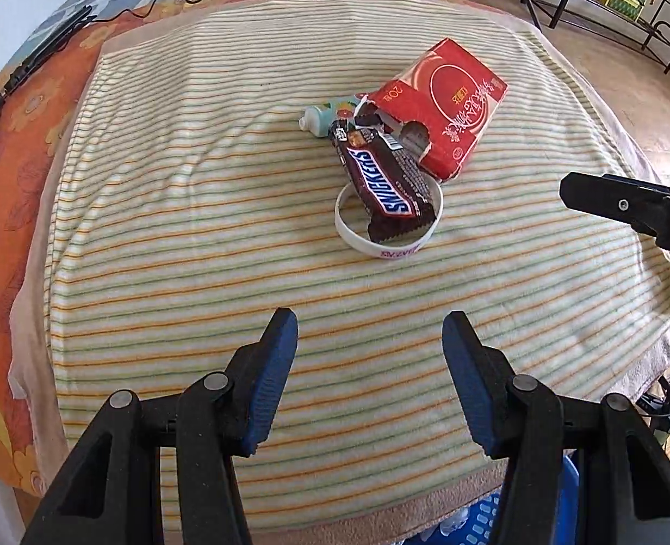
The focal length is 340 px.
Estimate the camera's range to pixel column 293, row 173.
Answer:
~21.4 cm
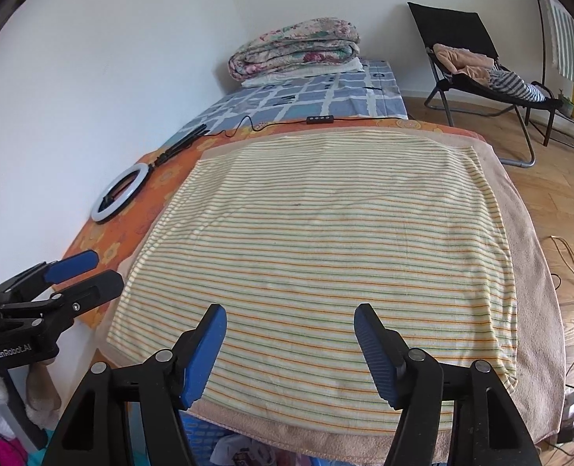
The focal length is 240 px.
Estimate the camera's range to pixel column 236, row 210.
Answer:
~36.5 cm
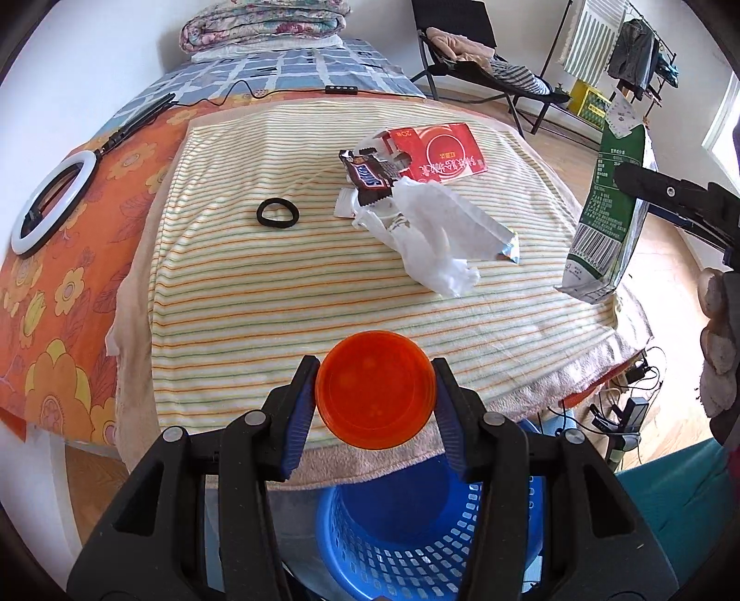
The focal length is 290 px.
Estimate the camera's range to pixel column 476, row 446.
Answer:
~6.8 cm
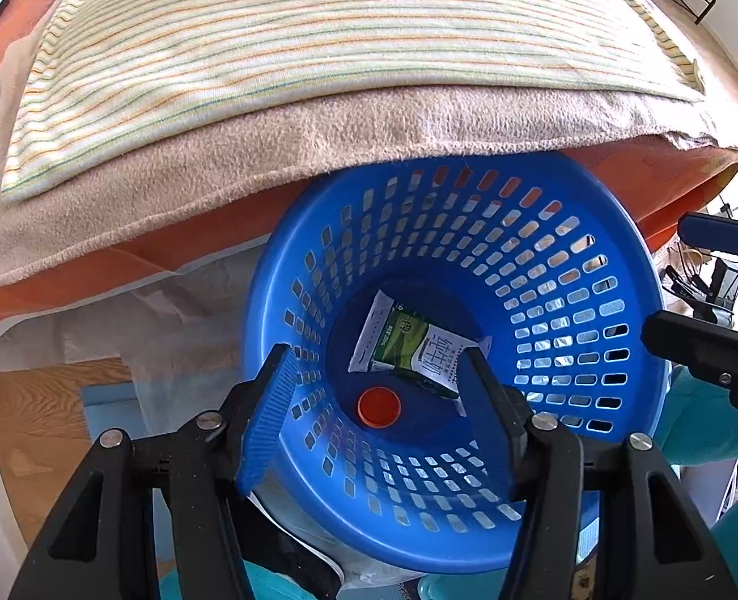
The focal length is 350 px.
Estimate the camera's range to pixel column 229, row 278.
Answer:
~38.1 cm
